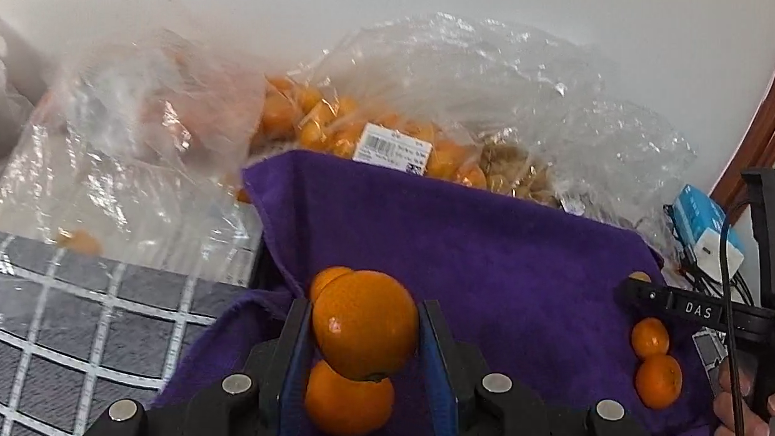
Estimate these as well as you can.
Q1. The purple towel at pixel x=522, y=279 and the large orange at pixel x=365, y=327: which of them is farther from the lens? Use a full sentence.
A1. Comparing the purple towel at pixel x=522, y=279 with the large orange at pixel x=365, y=327, the object at greater depth is the purple towel.

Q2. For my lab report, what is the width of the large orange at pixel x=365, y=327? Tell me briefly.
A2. The large orange at pixel x=365, y=327 is roughly 0.030 meters across.

